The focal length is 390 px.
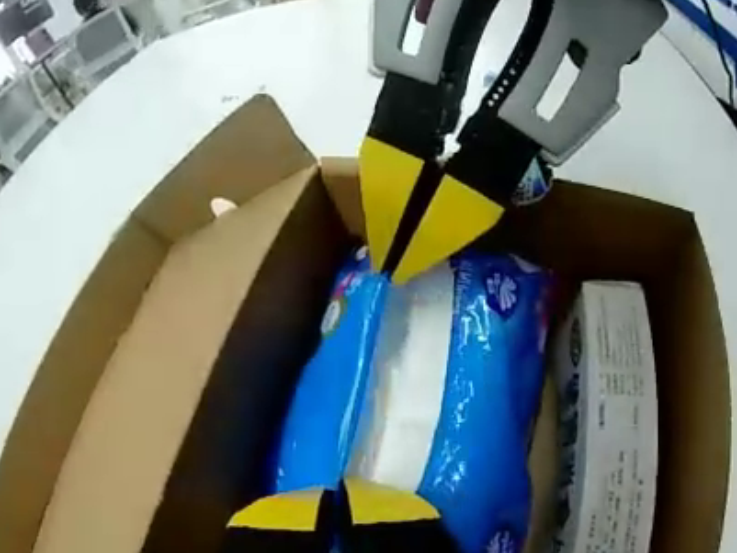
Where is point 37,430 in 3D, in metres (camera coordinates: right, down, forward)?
(-0.191, 0.087, 0.151)

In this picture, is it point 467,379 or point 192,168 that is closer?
point 467,379

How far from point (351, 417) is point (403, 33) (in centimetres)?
11.9

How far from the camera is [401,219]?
0.395 feet

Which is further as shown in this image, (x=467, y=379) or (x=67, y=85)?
(x=67, y=85)

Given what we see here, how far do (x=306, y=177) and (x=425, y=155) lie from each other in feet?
0.187

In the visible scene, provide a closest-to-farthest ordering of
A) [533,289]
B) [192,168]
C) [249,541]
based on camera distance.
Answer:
1. [249,541]
2. [533,289]
3. [192,168]

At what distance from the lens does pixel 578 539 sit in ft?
0.264

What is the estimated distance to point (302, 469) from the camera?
11.5 cm

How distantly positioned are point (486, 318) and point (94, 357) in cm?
21.9

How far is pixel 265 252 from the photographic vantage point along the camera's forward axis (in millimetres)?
127

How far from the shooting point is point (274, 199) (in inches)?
6.13

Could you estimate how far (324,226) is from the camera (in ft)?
0.509

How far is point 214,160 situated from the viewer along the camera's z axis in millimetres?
173

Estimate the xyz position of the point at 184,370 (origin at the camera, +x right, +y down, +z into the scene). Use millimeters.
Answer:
(-60, 30, 115)

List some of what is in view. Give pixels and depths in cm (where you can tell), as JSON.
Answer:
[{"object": "blue-and-white soft pack", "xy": [427, 394], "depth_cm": 12.1}, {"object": "open shoe box", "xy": [114, 421]}]

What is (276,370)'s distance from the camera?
13.0 centimetres

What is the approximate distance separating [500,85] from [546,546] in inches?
5.83
